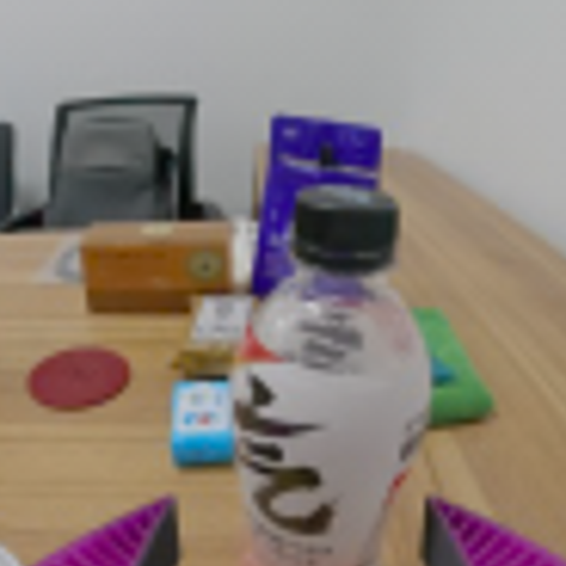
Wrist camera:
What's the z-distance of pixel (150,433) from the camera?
~37.1 centimetres
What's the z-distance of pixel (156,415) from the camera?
~39.2 centimetres
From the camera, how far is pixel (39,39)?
~158.1 centimetres
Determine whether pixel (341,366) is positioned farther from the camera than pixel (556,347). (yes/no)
no
